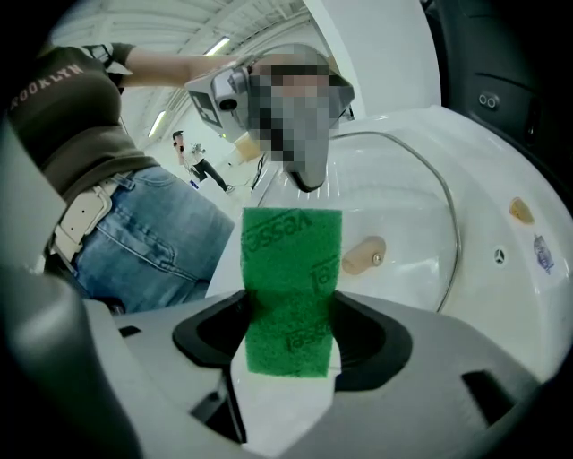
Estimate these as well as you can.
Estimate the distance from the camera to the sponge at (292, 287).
About 4.1 in.
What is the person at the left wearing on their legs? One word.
Jeans
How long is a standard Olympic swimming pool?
50 metres
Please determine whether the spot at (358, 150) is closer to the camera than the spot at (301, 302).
No.
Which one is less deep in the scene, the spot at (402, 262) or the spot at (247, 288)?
The spot at (247, 288).
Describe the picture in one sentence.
A gripper holds a green sponge over a glossy white basin, while a person in jeans stands at the left and another person is in the background.
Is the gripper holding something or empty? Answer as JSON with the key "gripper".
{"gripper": "holding something"}
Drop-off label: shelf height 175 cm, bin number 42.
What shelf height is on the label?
175 cm
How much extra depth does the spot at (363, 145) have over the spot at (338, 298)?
About 6.3 in.
